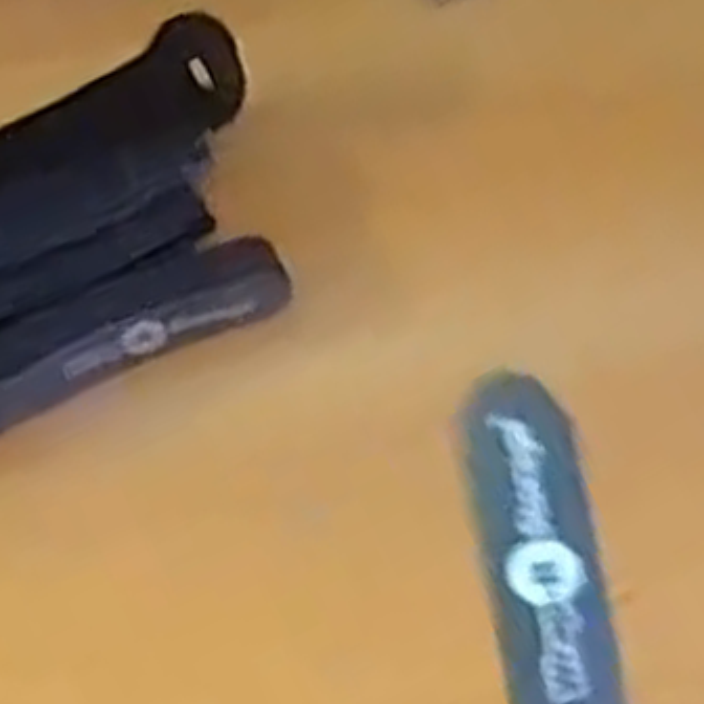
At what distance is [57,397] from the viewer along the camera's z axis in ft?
1.535

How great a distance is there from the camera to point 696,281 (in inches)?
18.73

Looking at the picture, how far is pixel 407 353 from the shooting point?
0.469 m

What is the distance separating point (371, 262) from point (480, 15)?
0.351 ft

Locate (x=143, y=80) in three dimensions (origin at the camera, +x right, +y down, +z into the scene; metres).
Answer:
(-0.063, -0.082, 0.501)

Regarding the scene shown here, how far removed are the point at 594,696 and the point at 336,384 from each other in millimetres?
191

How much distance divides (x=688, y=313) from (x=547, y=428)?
16.7 cm

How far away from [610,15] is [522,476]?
10.60 inches

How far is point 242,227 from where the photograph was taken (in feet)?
1.596

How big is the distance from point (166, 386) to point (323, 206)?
7.6 cm

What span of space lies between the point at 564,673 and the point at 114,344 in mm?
220

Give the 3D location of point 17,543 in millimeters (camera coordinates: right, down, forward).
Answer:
(-91, 53, 450)

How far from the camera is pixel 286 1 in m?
0.540

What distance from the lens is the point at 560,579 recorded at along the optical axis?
0.297 m

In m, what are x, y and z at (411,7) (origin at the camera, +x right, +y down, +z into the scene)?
(0.020, -0.113, 0.541)

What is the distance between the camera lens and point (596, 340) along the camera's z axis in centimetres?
46.8

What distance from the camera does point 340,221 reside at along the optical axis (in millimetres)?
495

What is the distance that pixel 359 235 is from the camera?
49.2 cm
